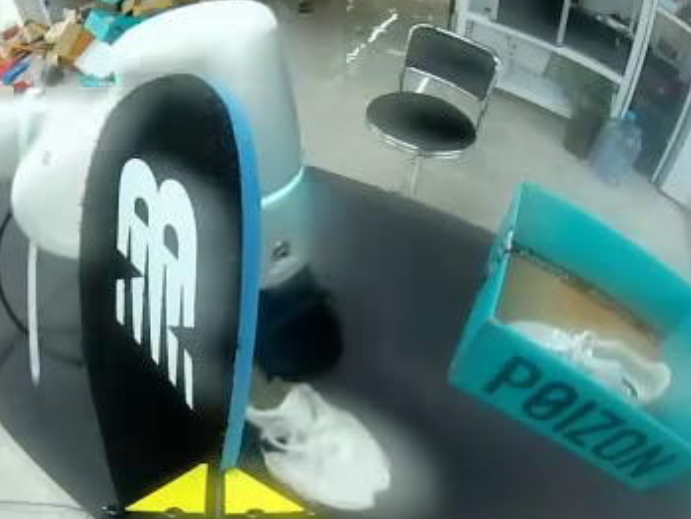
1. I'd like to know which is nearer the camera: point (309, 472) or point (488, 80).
point (309, 472)
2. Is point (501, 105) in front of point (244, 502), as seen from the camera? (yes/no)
no
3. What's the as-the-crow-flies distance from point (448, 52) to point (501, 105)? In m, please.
1.56 metres
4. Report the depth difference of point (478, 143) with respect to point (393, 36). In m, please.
-1.00 metres
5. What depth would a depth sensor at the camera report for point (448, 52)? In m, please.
1.30 metres
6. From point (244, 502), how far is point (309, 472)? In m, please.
0.38 metres
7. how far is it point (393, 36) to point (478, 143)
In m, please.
1.62 metres
